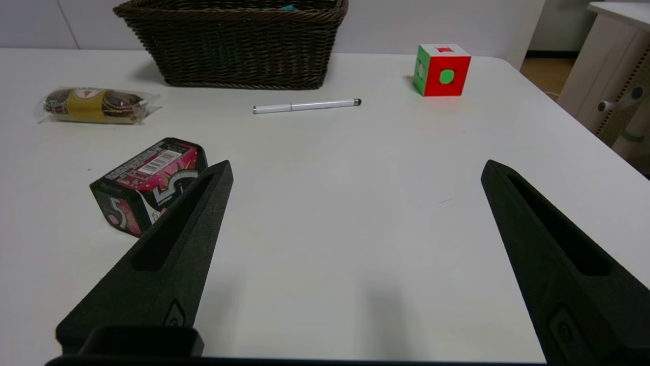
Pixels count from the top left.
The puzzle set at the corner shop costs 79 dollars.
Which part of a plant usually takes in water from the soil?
The roots
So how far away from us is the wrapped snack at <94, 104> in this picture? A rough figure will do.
15 inches
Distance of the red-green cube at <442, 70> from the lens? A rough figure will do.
17 inches
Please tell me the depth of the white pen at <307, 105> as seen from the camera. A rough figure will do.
17 inches
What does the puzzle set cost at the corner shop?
79 dollars
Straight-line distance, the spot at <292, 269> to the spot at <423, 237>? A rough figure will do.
4 inches
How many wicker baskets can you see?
Just one
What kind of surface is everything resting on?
The things are on a smooth white tabletop.
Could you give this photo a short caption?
A robot gripper reaches over a table with a few everyday items on it.
